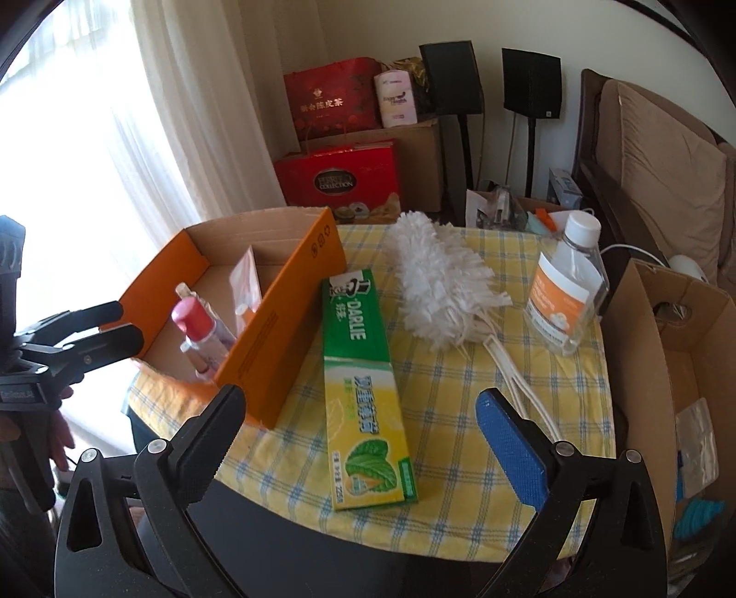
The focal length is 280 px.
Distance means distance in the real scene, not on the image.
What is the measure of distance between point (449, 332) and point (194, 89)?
0.612m

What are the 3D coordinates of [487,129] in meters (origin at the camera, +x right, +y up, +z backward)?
(0.445, 0.616, -0.784)

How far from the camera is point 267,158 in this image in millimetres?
559

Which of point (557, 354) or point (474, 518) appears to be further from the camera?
point (557, 354)

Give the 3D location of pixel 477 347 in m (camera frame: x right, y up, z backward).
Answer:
(0.114, -0.041, -0.258)

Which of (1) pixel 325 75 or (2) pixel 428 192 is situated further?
(2) pixel 428 192

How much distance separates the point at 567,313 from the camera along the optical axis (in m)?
0.192

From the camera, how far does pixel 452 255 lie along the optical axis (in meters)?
0.274

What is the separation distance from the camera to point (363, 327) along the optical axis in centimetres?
24.8

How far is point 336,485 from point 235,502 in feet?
0.423

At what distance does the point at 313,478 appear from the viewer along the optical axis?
0.652 ft

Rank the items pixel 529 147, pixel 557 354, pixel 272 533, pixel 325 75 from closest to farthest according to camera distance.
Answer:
1. pixel 272 533
2. pixel 557 354
3. pixel 325 75
4. pixel 529 147

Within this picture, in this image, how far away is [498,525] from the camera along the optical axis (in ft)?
0.466

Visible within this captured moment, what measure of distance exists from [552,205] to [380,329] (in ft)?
2.422

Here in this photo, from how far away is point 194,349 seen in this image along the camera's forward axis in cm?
20.4

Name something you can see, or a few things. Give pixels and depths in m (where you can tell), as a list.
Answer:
- green Darlie toothpaste box [364, 391]: 0.204 m
- clear orange-label bottle [566, 284]
- orange cardboard box [281, 299]: 0.244 m
- white duster [437, 284]: 0.251 m

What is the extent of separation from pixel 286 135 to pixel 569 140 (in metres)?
0.974

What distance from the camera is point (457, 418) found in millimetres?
215
